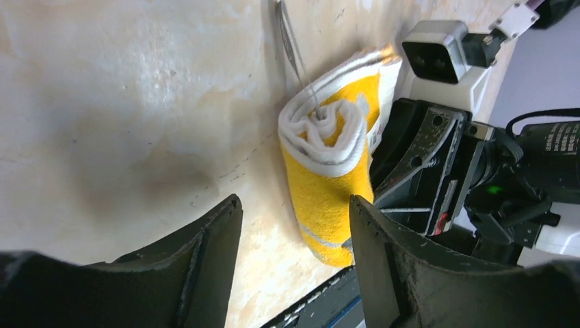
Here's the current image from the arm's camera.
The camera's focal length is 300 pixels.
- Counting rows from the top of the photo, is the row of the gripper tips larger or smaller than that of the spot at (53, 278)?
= smaller
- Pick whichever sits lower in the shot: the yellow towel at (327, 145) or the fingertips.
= the fingertips
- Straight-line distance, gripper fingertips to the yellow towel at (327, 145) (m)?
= 0.035
